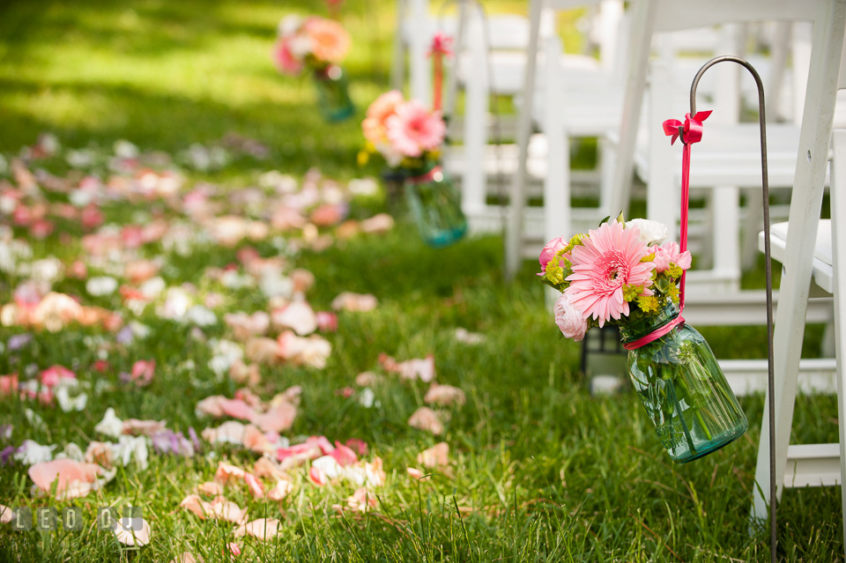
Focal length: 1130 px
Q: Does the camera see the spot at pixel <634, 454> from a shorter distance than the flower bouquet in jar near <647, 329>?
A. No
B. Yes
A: A.
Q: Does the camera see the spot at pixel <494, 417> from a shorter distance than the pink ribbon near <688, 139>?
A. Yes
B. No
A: B.
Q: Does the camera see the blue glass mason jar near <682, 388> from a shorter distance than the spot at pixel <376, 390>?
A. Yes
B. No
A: A.
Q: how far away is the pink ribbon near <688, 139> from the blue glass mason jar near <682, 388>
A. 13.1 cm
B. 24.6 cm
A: B.
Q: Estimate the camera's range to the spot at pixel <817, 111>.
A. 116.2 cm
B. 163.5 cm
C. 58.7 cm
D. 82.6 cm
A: A.
